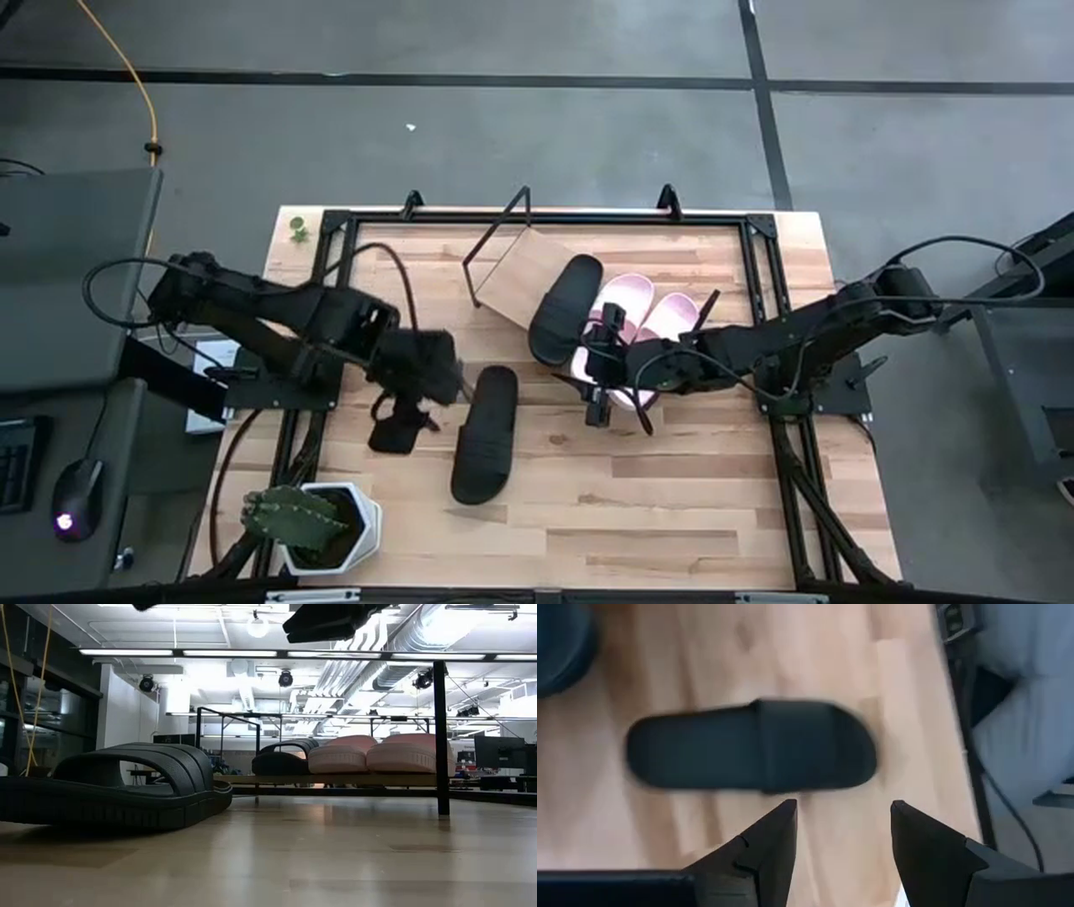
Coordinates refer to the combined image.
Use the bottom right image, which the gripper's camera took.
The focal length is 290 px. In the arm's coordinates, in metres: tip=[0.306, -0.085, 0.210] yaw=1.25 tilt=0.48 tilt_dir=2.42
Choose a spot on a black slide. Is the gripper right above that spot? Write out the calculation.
Black slide: pixel (751, 758)
Spot straight below the gripper: (792, 799)
Gap right in the picture ≈ -0.045 m
Gap up in the picture ≈ 0.044 m
Picture right, in the arm's axes = (cos(yaw), sin(yaw)) = (cos(1.25), sin(1.25)) = (0.315, 0.949)
Picture up, in the arm's axes = (-sin(yaw), cos(yaw)) = (-0.949, 0.315)
Move = gap right * picture right + gap up * picture up = -0.045 * (0.315, 0.949) + 0.044 * (-0.949, 0.315) = (-0.056, -0.029) m
New position = tip + move = (0.306, -0.085) + (-0.056, -0.029) = (0.250, -0.114) m
Distance to move = sqrt((-0.056)^2 + (-0.029)^2) = 0.063 m
Lined up (within 0.02 m)? 0.063 >= 0.02, so no
